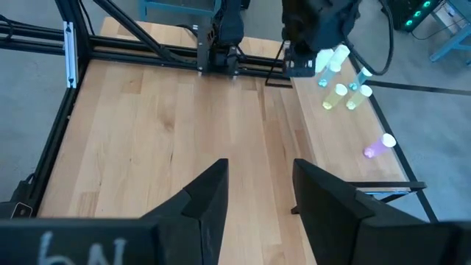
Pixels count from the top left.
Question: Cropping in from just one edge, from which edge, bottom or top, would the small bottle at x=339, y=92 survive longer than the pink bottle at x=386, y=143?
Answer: bottom

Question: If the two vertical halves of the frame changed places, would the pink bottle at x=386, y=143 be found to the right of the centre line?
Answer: no

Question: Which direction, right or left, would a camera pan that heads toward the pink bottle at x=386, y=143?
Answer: right

